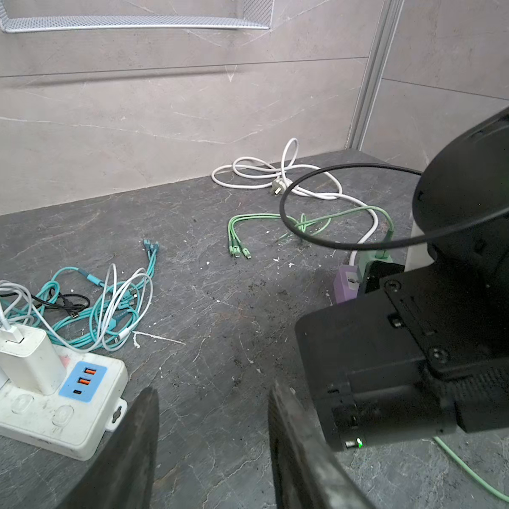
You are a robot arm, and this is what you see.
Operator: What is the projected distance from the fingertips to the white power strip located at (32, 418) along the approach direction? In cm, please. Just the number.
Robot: 9.9
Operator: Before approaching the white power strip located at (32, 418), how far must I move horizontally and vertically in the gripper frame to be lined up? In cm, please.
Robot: 15.8 to the left; 15.4 down
